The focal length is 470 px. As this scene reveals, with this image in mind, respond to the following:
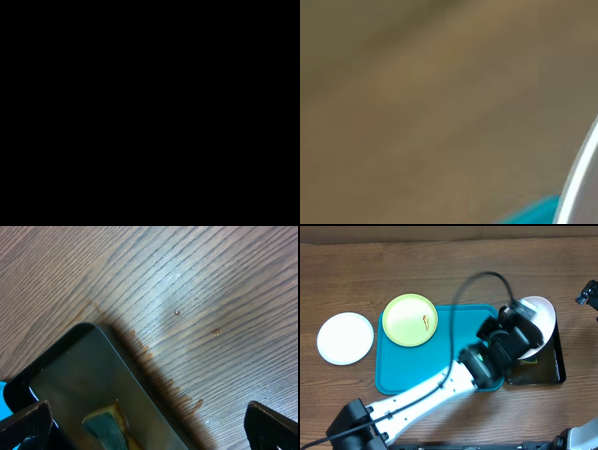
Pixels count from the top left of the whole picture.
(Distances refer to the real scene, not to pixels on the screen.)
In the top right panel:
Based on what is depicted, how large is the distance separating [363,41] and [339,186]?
177 mm

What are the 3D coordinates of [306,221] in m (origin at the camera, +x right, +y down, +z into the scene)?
(-0.126, 0.100, 0.456)

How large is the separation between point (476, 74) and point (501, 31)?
5.5 centimetres

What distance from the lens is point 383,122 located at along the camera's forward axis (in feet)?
1.579

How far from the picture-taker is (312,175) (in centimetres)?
48.7

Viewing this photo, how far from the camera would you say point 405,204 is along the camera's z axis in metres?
0.415

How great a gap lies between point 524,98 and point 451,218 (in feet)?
0.401

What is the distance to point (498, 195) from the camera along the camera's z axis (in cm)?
37.6

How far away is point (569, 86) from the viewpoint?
1.316 feet

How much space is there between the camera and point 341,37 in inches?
21.49

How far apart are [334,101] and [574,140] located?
275 millimetres

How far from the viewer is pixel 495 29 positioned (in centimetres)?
48.1

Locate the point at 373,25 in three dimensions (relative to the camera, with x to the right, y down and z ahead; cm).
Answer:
(-7.8, -9.4, 54.5)

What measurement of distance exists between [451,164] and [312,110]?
0.654 ft

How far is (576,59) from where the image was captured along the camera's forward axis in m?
0.413

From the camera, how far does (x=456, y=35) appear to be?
503mm

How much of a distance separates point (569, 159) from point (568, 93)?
0.063 metres

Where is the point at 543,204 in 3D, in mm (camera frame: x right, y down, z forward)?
(70, 68, 342)
